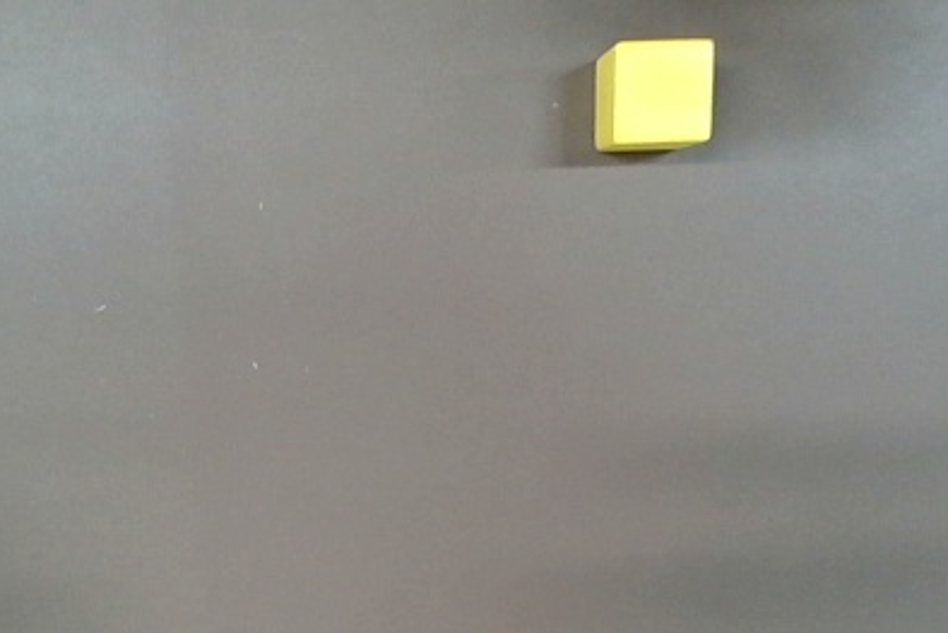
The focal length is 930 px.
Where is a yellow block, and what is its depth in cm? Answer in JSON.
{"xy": [653, 83], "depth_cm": 46.7}
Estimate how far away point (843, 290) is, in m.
0.54
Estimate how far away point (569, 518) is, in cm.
57.0
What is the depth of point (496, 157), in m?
0.52
